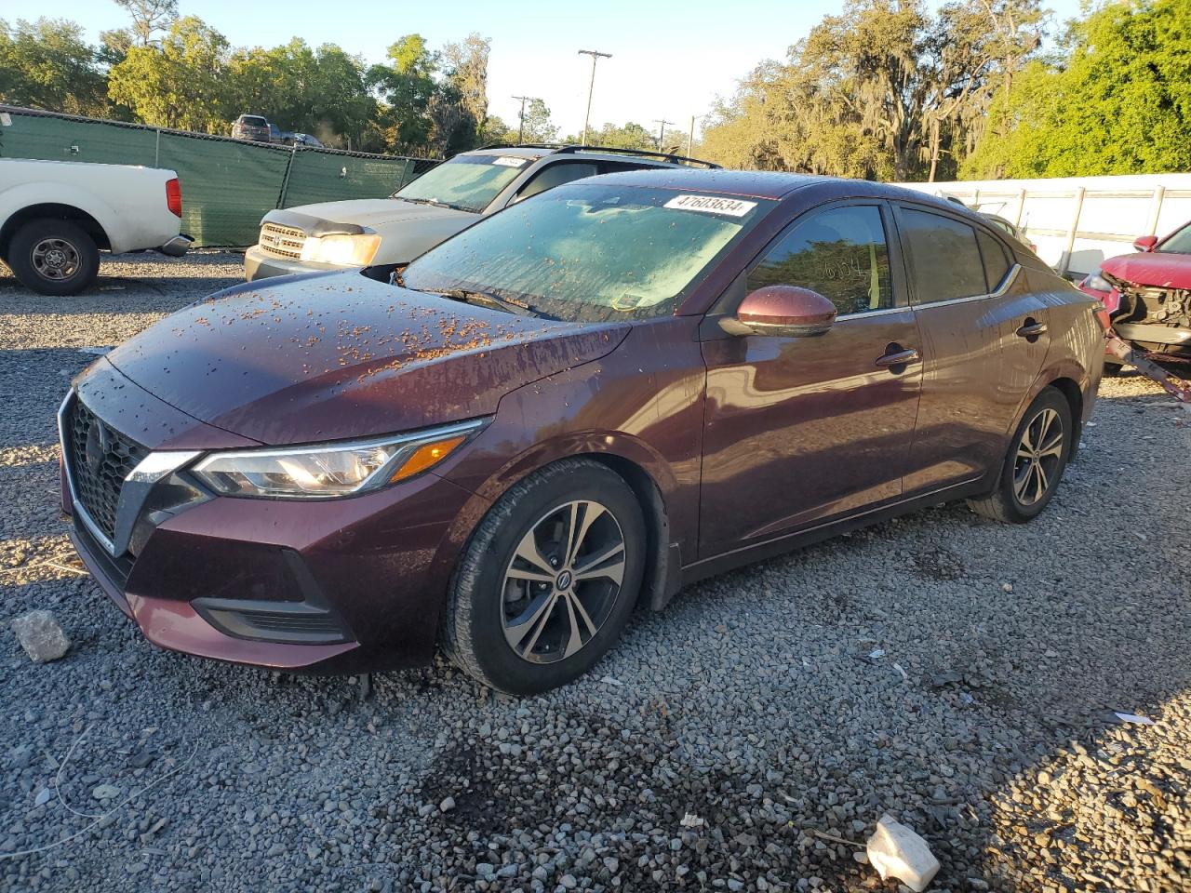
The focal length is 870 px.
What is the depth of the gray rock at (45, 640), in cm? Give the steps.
Endpoints: (28, 612), (58, 659)
Physical size ≈ 18.6 cm
Size in the image = √((58 − 28)² + (659 − 612)²) = 56 px
Depth = focal length × physical size ÷ size in the image = 870 × 18.6 ÷ 56 = 289.0 cm
